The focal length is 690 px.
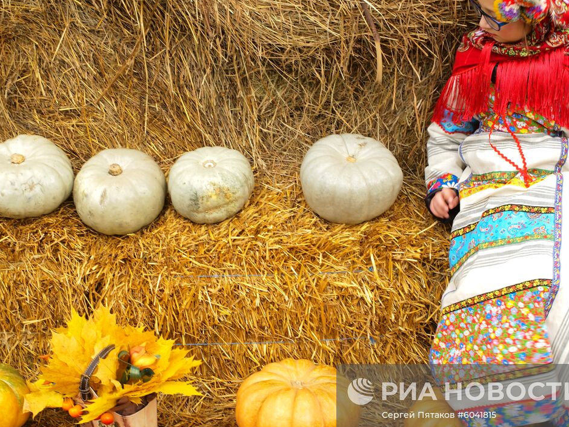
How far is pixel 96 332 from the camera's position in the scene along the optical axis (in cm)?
229

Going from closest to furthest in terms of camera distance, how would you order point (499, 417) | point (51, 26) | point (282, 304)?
point (499, 417), point (282, 304), point (51, 26)

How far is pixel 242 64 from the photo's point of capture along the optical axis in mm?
2857

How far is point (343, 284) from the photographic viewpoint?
2494 millimetres

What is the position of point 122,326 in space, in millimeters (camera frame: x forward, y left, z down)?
(2606, 592, 415)

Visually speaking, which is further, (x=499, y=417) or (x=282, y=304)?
(x=282, y=304)

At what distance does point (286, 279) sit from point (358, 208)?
1.26ft

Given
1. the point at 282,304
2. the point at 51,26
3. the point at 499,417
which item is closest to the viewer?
the point at 499,417

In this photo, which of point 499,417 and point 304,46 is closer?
point 499,417

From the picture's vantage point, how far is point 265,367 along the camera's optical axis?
2.50m

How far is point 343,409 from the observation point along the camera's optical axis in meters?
2.35

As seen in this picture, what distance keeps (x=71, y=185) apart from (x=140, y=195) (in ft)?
1.21

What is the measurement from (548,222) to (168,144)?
1620 millimetres

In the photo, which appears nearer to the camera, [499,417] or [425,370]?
[499,417]

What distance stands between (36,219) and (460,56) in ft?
5.74

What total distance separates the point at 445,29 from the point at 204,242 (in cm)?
126

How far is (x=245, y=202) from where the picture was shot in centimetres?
278

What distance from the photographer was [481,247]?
88.5 inches

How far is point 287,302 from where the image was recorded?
8.28 ft

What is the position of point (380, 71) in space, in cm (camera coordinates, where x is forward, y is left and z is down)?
(270, -38, -56)

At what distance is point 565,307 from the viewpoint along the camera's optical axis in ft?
6.85

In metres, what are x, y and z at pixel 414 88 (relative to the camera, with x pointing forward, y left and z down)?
(2.83, -0.54, -0.52)

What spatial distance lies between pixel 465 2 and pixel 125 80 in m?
1.45
